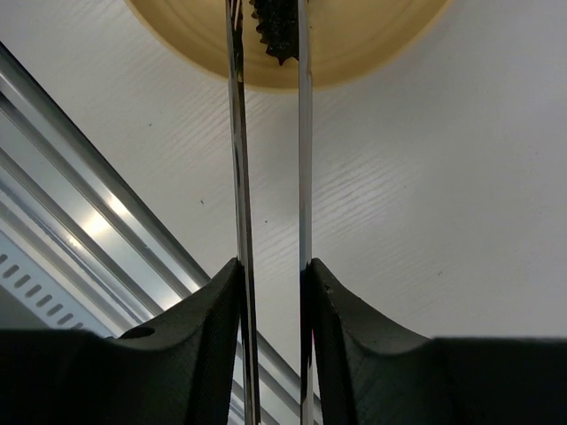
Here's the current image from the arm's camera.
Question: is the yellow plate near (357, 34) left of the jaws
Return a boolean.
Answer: False

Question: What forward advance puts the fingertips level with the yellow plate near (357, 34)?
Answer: 127 mm

